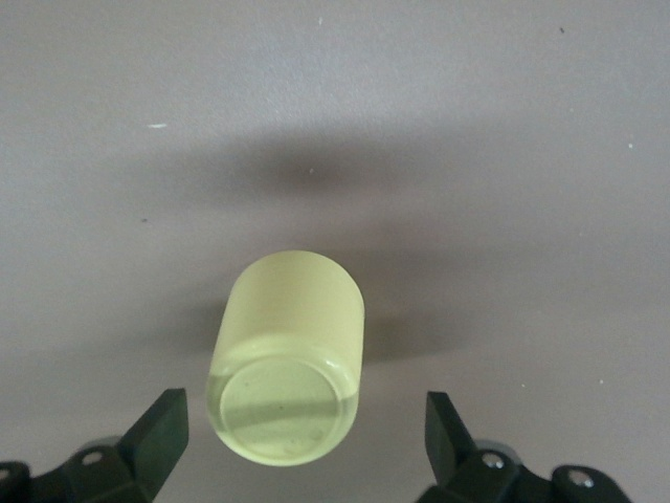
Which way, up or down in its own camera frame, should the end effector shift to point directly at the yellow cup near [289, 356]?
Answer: up
